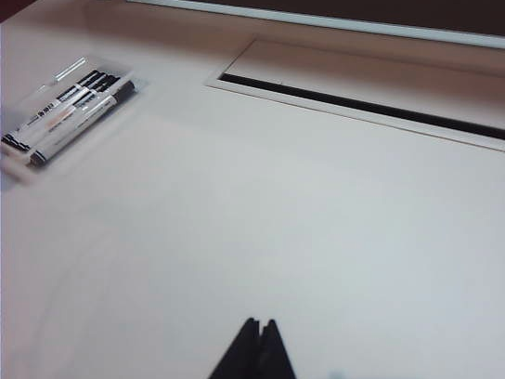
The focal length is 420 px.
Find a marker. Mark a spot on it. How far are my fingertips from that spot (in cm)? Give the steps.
Where the fingertips would meet: at (262, 337), depth ≈ 9.6 cm
Marker: at (87, 114), depth ≈ 49.8 cm
Forward = object depth − fingertip depth = 49.8 − 9.6 = 40.2 cm
Right of the fingertips ≈ -24.3 cm
Down from the fingertips ≈ -10.6 cm
Distance = √(forward² + right² + down²) = √(40.2² + (-24.3)² + (-10.6)²) = 48.2 cm
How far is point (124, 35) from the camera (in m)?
0.653
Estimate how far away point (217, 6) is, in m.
0.639
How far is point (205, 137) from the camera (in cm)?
46.2
